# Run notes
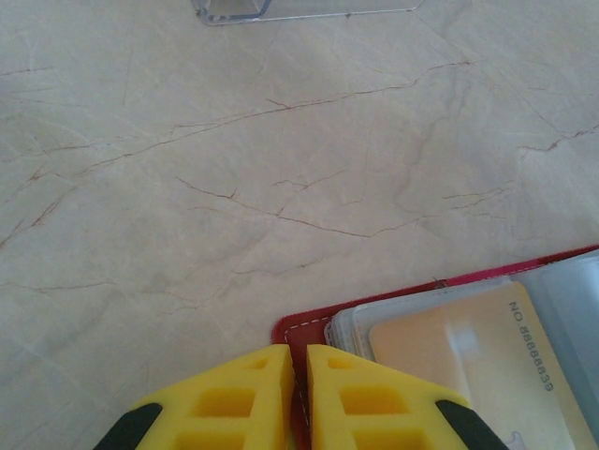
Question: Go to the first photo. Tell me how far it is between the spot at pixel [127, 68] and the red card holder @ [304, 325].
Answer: It's about 9.3cm.

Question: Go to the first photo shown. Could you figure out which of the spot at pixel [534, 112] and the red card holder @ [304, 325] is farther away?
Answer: The spot at pixel [534, 112].

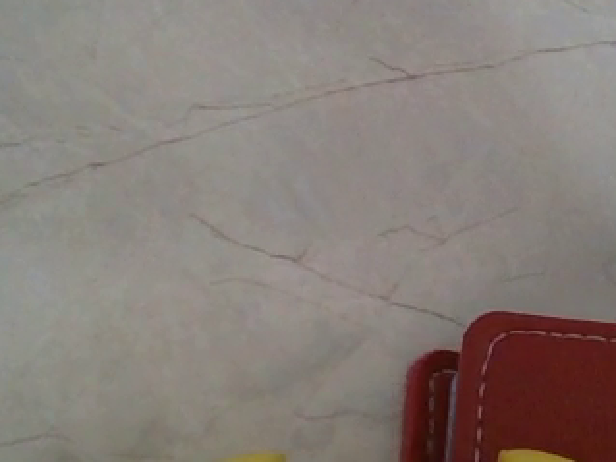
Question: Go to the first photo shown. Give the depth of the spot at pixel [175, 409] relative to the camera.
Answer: Approximately 6.2cm.

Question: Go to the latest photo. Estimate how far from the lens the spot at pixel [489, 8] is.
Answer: 14.0cm from the camera.

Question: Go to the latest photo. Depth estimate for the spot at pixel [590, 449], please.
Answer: Looks like 9.4cm.

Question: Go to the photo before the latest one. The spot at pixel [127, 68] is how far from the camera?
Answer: Roughly 11.1cm.

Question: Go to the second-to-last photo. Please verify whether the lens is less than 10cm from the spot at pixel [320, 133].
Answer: nope

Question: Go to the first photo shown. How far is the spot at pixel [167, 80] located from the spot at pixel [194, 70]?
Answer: About 1.0cm.

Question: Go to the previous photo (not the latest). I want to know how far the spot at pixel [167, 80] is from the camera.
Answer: The camera is 11.4cm from the spot at pixel [167, 80].

